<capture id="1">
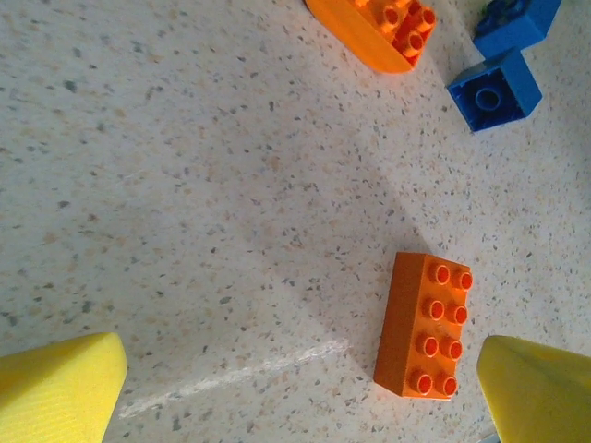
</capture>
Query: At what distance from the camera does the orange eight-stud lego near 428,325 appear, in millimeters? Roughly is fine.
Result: 162 mm.
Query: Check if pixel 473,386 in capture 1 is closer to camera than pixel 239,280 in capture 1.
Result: No.
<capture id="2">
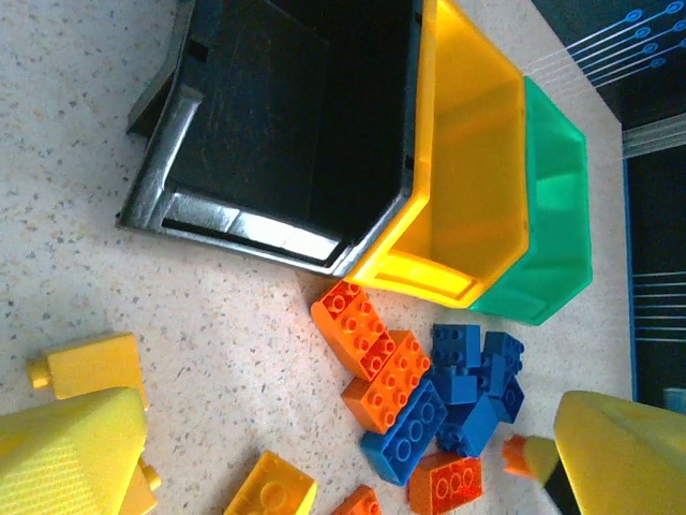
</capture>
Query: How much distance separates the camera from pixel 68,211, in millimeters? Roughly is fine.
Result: 181 mm.
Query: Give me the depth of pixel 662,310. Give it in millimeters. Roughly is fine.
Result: 686 mm.
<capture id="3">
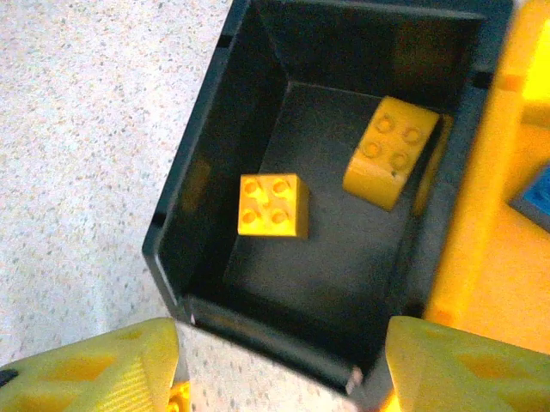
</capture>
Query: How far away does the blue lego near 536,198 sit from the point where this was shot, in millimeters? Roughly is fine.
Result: 163 mm.
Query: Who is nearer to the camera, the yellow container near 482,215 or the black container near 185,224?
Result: The yellow container.
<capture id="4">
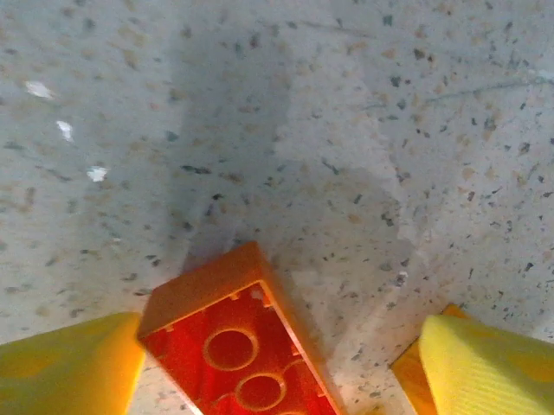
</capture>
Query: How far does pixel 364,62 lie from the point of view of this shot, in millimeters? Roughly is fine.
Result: 82 mm.
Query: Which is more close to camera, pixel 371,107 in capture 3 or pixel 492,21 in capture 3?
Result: Pixel 492,21 in capture 3.
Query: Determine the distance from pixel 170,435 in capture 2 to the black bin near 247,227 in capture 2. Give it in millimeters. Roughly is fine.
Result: 105 mm.
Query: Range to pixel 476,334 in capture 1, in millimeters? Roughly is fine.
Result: 203 mm.
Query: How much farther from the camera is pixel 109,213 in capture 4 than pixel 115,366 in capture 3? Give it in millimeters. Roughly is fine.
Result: 21 mm.
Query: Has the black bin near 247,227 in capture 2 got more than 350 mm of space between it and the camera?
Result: No.
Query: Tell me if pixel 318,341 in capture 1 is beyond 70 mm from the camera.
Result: Yes.
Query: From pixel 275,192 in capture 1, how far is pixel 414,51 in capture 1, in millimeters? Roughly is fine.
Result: 88 mm.
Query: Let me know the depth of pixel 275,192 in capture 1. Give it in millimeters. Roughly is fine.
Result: 152 mm.
